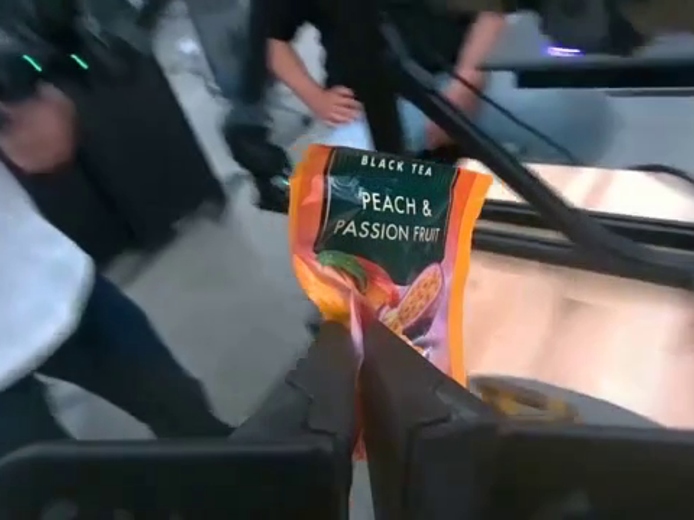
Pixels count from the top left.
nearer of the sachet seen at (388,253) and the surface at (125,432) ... The sachet seen at (388,253).
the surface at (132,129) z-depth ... 2.036 metres.
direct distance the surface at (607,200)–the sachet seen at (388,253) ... 0.546 metres.
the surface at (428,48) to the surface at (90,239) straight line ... 2.068 metres.
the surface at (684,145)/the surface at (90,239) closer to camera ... The surface at (684,145).
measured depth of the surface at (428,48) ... 0.478 metres.
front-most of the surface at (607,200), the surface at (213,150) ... The surface at (607,200).
